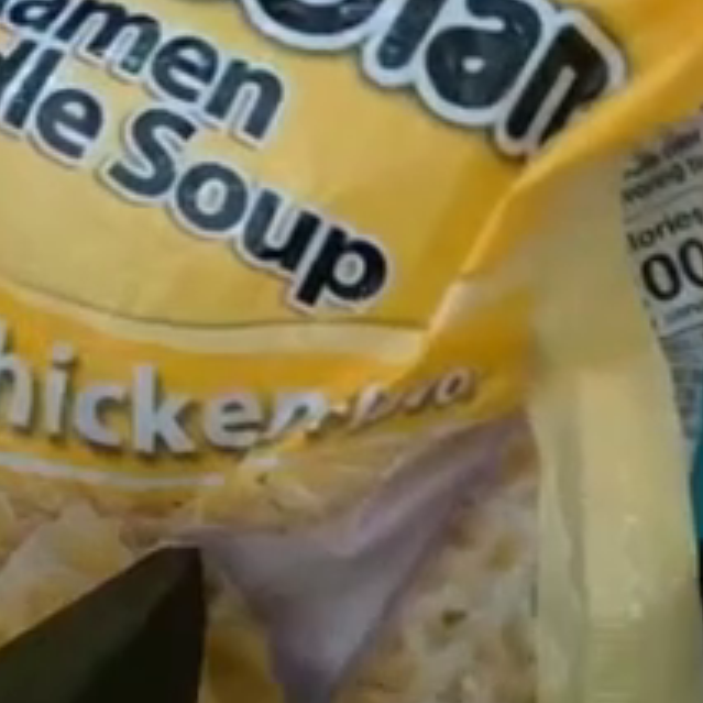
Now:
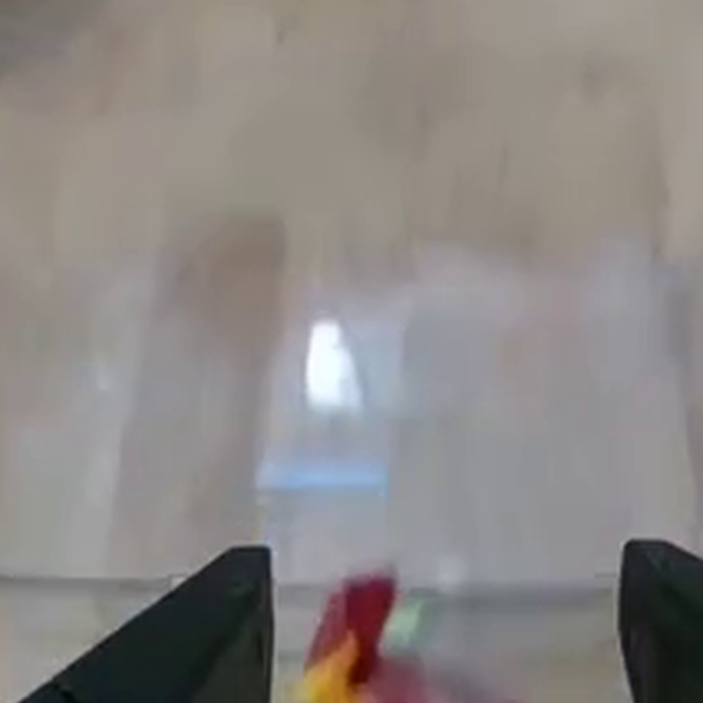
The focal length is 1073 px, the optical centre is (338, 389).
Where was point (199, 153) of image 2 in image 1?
out of view
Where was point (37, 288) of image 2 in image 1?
out of view
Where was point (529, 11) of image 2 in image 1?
out of view
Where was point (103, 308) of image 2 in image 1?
out of view
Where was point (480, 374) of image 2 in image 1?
out of view
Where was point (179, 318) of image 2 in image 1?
out of view
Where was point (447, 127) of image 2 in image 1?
out of view
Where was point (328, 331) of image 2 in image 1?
out of view
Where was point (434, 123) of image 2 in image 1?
out of view
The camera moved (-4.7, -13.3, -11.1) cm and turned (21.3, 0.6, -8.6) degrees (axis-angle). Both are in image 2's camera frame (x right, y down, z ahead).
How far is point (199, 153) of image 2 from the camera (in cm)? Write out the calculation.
Same point in image 1: out of view, so can't triangulate
Depth ≈ 42.0 cm
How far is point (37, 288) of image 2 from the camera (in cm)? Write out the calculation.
Same point in image 1: out of view, so can't triangulate
Depth ≈ 39.7 cm
